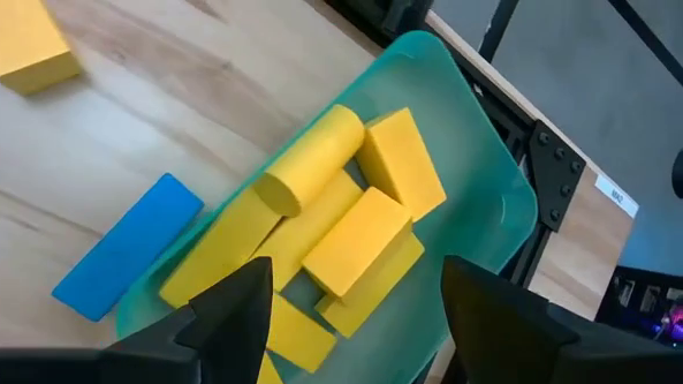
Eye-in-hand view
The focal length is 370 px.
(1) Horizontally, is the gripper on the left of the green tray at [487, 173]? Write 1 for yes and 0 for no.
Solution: 1
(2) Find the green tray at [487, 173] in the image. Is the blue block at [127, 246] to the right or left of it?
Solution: left
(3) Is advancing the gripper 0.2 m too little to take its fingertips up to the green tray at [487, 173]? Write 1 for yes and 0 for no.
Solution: 0
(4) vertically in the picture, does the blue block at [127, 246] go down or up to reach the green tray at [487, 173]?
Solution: up
